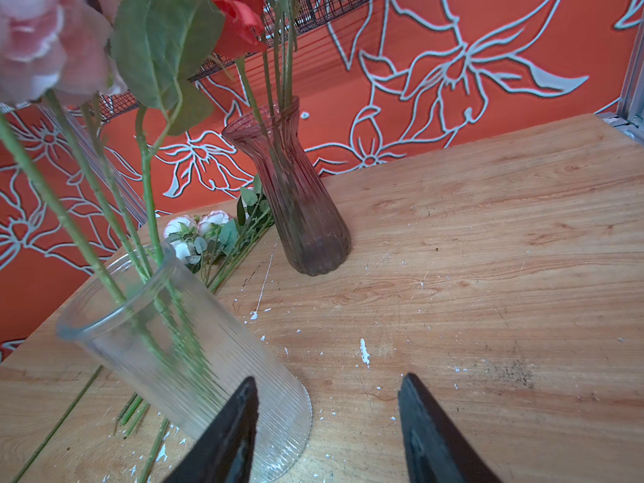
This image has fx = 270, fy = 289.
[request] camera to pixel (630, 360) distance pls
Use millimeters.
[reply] 208 millimeters
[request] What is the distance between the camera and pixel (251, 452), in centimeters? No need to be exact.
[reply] 9 centimeters
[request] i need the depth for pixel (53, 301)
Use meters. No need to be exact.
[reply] 0.68 meters
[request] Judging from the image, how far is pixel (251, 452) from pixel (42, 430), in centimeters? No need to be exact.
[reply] 50 centimeters
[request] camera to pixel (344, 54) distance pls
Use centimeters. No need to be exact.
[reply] 51 centimeters
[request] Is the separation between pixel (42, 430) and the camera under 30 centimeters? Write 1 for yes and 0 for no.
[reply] 0
